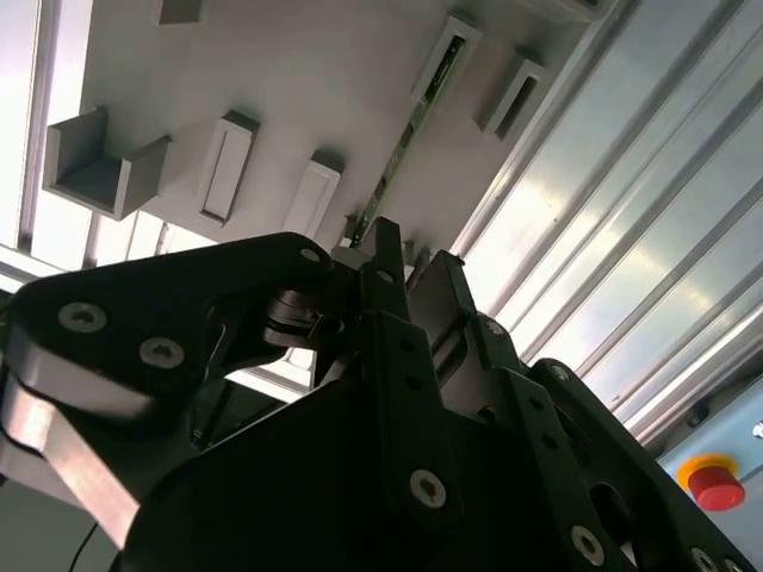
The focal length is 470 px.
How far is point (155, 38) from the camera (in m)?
0.22
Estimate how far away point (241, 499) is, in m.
0.06
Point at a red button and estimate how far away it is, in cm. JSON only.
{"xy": [717, 491], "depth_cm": 29.3}
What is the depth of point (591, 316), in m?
0.29
